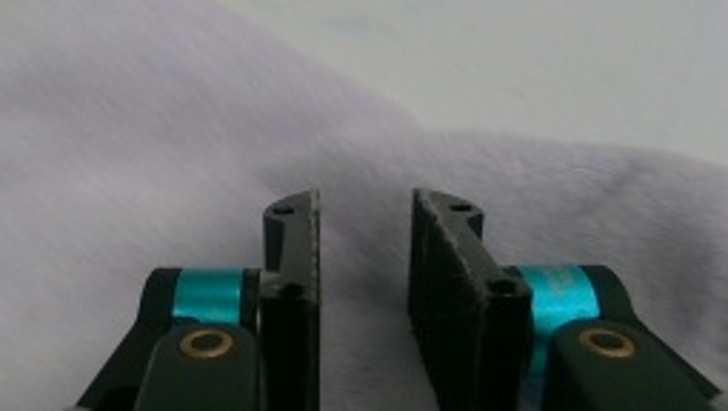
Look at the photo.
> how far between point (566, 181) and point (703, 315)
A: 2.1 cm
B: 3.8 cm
B
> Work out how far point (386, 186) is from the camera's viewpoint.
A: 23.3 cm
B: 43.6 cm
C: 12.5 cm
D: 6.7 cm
C
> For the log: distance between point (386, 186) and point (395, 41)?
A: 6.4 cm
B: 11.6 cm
A
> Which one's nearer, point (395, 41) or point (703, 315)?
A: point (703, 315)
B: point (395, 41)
A
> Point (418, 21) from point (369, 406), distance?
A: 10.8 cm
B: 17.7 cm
A
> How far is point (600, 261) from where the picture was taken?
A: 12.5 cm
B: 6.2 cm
A
